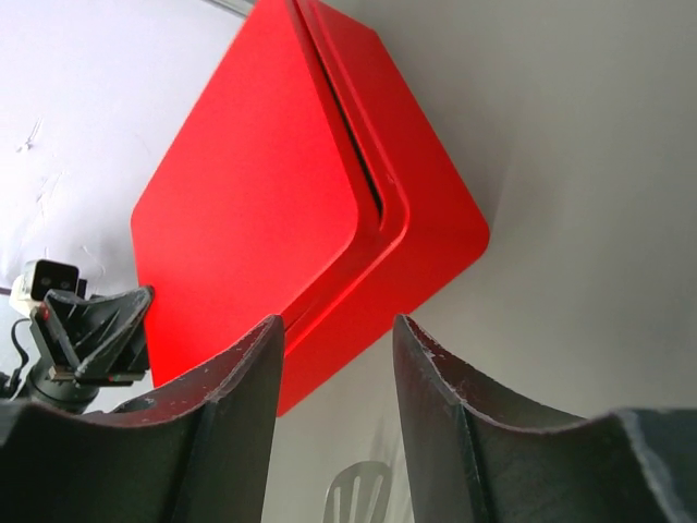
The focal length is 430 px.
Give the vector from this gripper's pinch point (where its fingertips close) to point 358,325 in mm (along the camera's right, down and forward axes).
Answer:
(9, 12, 80)

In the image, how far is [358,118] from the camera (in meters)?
0.197

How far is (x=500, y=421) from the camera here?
0.063 m

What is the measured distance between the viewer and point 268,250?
0.220 metres

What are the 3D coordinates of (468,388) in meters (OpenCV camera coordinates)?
(0.024, 0.024, 0.084)

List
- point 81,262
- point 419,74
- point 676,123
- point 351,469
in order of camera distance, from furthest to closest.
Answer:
1. point 81,262
2. point 419,74
3. point 351,469
4. point 676,123

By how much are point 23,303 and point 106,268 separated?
9.7 cm

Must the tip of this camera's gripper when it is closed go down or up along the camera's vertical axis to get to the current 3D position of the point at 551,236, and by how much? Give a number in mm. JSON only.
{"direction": "up", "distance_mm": 32}

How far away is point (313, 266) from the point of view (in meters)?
0.188

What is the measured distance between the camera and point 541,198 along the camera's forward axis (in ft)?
0.595

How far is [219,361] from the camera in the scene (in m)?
0.099

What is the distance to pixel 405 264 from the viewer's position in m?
0.187

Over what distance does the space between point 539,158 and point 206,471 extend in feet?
0.580

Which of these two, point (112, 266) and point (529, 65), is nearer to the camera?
point (529, 65)

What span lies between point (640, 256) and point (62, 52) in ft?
1.668

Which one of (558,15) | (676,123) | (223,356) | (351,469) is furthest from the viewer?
(351,469)

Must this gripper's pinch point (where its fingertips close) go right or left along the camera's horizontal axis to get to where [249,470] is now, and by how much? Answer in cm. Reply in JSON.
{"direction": "left", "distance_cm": 1.8}

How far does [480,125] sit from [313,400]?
21.2cm

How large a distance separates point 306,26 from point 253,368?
0.203 m

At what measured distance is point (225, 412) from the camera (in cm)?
7.4

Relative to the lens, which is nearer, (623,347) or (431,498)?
(431,498)

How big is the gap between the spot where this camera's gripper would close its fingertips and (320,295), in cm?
4.9

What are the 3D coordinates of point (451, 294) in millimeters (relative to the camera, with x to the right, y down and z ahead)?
(52, 15, 216)

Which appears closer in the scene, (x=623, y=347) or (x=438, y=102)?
(x=623, y=347)

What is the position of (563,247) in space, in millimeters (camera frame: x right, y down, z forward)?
(87, -7, 172)

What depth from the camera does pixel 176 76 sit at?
1.549 ft

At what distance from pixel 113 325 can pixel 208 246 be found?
142mm
